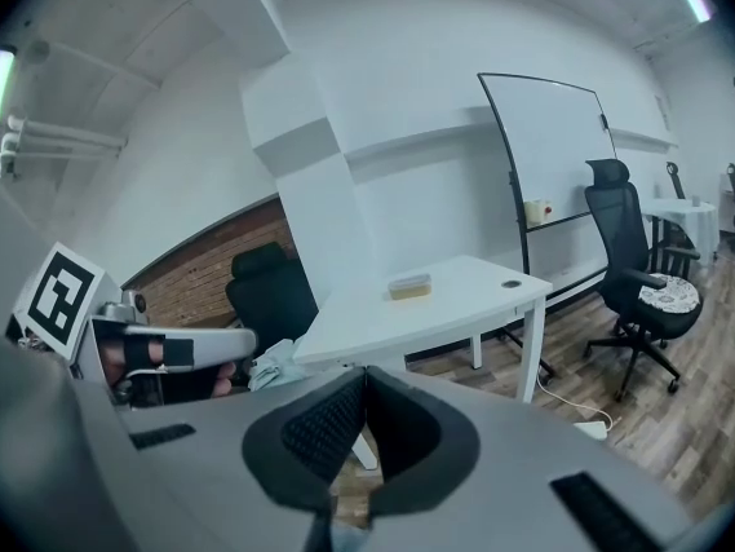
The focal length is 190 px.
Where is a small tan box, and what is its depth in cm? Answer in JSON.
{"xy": [410, 285], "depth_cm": 67.8}
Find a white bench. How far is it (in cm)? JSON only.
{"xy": [472, 301], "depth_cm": 52.1}
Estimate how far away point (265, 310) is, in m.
1.080
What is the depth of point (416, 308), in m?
0.595
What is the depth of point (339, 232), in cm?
100.5
